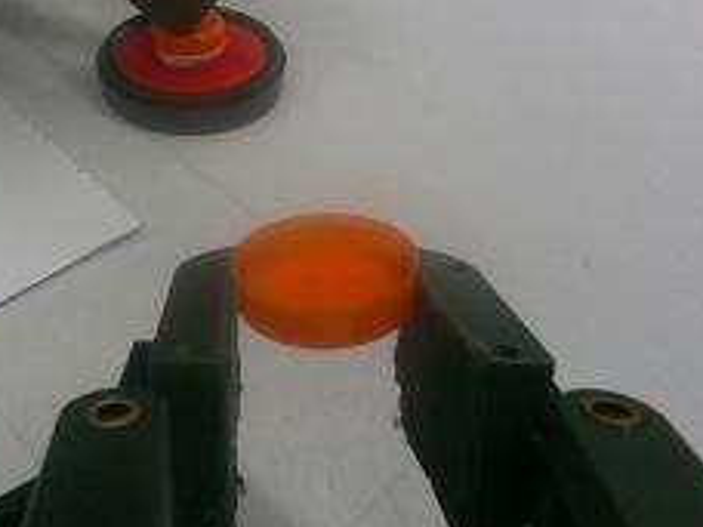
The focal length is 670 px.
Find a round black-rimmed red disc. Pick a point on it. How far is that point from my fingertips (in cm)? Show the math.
Where the fingertips would meet: pixel (314, 306), depth ≈ 11.2 cm
Round black-rimmed red disc: pixel (205, 100), depth ≈ 22.6 cm
Forward = object depth - fingertip depth = 22.6 - 11.2 = 11.4 cm
Right of the fingertips ≈ -2.8 cm
Down from the fingertips ≈ -6.3 cm
Straight-line distance = sqrt(forward^2 + right^2 + down^2) = sqrt(11.4^2 + (-2.8)^2 + (-6.3)^2) = 13.3 cm
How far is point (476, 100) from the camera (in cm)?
25.1
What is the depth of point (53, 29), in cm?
27.7
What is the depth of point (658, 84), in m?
0.26
